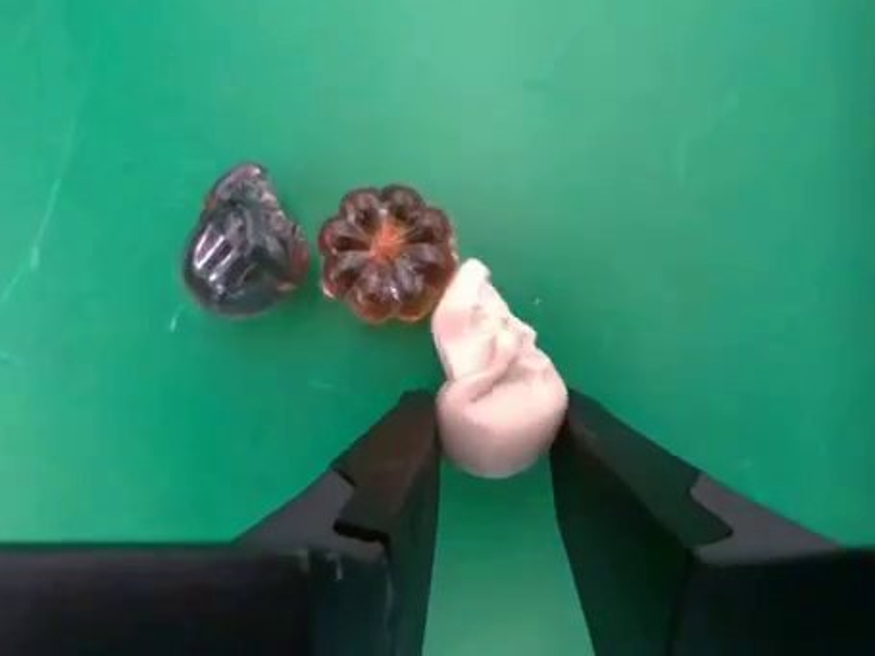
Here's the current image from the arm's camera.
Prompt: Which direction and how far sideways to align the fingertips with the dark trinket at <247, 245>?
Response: Lining my fingers up with the dark trinket at <247, 245> takes a sideways move of 4.1 centimeters to the left.

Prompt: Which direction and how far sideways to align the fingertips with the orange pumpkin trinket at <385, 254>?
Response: Lining my fingers up with the orange pumpkin trinket at <385, 254> takes a sideways move of 1.9 centimeters to the left.

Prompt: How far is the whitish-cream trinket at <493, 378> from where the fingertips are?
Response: The whitish-cream trinket at <493, 378> lies roughly 1.7 centimeters from the fingertips.

